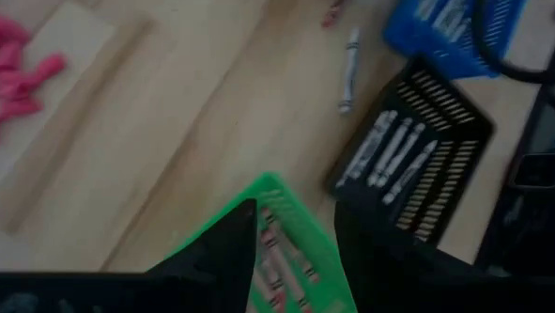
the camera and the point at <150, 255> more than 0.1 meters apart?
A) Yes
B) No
A) Yes
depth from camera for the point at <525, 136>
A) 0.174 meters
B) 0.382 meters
B) 0.382 meters
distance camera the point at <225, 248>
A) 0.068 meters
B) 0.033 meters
A) 0.068 meters
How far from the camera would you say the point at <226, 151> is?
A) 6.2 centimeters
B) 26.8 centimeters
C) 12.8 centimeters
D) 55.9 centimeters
B) 26.8 centimeters
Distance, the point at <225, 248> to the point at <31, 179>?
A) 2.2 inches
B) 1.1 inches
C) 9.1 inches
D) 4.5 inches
C) 9.1 inches
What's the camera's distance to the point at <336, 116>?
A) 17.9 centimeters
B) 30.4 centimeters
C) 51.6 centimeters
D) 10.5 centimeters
B) 30.4 centimeters
